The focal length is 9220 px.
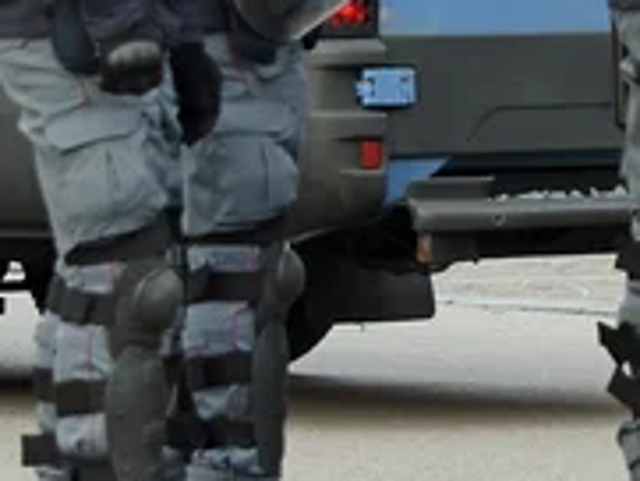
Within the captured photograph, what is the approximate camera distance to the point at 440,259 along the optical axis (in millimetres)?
22490

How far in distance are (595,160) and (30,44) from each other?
7.17m

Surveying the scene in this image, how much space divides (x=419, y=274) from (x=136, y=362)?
7.84m

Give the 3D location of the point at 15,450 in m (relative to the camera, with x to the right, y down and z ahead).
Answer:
(-0.72, 0.50, 21.99)

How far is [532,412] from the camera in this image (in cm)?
2400

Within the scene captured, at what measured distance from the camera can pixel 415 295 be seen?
79.8 feet

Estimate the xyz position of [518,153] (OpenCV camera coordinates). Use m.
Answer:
(0.49, -0.21, 22.76)

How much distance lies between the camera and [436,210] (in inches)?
879

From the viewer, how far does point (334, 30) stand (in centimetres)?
2230

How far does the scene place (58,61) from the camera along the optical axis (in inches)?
630

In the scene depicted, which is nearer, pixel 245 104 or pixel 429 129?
pixel 245 104

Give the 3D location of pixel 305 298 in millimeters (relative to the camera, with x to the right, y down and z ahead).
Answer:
(-37, 153, 24248)

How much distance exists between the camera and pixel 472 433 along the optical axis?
22915 mm

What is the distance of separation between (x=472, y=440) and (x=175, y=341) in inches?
223

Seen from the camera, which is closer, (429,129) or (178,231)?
(178,231)

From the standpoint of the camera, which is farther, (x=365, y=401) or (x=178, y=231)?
(x=365, y=401)

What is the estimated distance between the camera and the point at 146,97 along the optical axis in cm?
1622

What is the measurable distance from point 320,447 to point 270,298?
460cm

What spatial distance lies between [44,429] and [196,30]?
2.95 ft

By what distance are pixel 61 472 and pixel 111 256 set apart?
1.48 feet

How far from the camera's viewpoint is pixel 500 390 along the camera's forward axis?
83.0 feet
